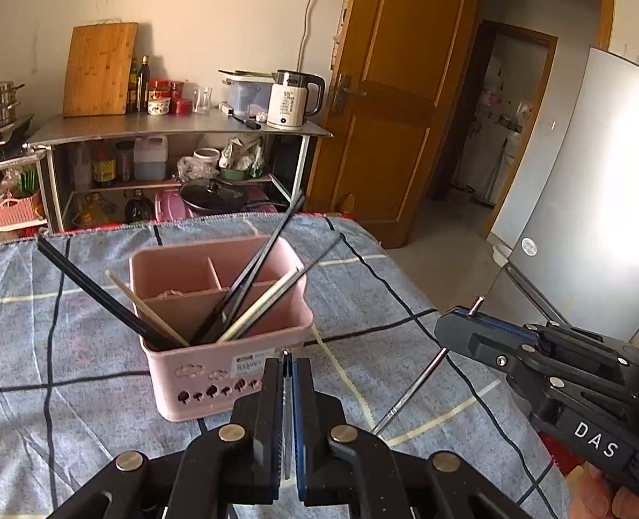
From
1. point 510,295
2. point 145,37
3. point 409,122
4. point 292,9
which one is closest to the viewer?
point 510,295

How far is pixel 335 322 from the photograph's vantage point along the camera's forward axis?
17.30 inches

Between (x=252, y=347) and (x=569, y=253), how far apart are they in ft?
3.04

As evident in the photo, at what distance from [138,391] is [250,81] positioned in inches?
51.80

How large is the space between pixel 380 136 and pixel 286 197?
22.65 inches

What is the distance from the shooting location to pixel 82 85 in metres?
1.01

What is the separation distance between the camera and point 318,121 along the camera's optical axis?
141.0 centimetres

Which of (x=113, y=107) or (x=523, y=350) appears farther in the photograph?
(x=113, y=107)

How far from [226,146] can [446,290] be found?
1.50 metres

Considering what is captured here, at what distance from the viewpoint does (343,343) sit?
0.41 metres

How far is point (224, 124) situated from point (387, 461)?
4.283 feet

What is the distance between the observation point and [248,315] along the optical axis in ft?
0.80

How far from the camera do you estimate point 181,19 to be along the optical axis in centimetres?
110.4

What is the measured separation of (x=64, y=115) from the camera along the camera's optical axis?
1033mm

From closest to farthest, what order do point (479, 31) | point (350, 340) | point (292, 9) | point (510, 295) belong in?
point (350, 340) → point (510, 295) → point (292, 9) → point (479, 31)

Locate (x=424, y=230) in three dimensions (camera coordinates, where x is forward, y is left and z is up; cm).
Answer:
(254.4, -83.7, 23.7)

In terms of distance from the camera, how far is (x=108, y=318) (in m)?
0.34

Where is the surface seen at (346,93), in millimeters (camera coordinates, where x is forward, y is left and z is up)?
(1341, -132, 744)

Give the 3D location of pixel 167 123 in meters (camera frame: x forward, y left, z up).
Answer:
(1.102, 0.572, 0.539)

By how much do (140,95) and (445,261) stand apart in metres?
2.12

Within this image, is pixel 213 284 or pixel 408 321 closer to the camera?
pixel 213 284

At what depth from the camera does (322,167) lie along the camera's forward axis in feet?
5.02

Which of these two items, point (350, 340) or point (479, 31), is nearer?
point (350, 340)
